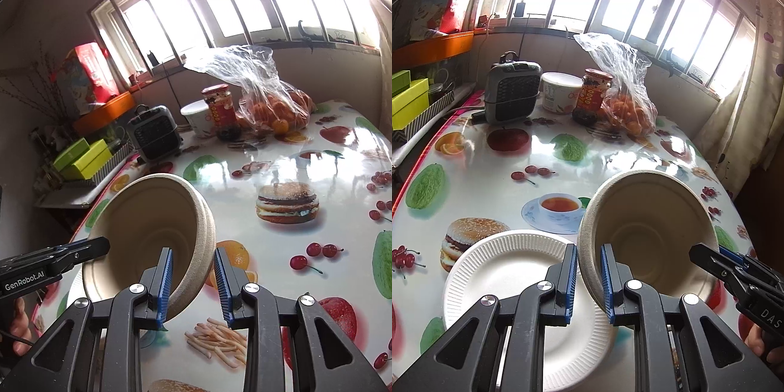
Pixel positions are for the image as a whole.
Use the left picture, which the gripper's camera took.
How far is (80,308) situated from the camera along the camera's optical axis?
2.26 inches

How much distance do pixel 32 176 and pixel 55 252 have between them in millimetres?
1131

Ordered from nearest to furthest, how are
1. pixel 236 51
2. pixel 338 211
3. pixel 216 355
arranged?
pixel 216 355, pixel 338 211, pixel 236 51

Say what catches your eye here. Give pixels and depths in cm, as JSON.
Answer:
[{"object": "bowl", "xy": [145, 239], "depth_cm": 18.1}]

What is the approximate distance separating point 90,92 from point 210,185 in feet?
2.16

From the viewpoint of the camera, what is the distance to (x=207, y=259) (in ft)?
0.34

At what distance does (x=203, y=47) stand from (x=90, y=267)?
74.4 cm

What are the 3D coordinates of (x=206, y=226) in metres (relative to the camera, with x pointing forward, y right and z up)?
(0.115, 0.007, -0.019)

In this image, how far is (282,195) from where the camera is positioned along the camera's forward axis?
0.26 m

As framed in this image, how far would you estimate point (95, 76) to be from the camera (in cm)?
55.6

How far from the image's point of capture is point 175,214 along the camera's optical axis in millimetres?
166

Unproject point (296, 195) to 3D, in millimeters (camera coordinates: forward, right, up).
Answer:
(247, 149, 3)

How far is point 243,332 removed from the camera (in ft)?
0.47

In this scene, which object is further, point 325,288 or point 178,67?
point 178,67

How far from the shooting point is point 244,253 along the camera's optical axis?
21.2 cm

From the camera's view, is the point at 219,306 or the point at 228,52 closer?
the point at 219,306

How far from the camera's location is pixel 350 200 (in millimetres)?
199

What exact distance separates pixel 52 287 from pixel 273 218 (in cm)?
45.0
